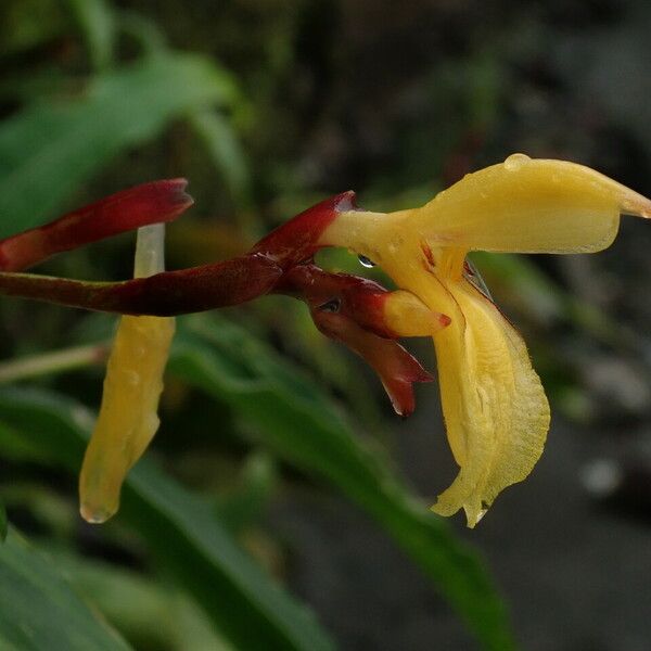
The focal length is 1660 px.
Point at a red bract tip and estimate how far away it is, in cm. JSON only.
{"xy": [340, 295], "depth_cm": 19.2}
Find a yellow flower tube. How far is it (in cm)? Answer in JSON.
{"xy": [127, 394], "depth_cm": 20.8}
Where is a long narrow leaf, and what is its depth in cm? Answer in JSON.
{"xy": [337, 459], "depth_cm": 28.8}
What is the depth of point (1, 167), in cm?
35.7
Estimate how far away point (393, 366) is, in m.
0.193
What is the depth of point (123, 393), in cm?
20.8
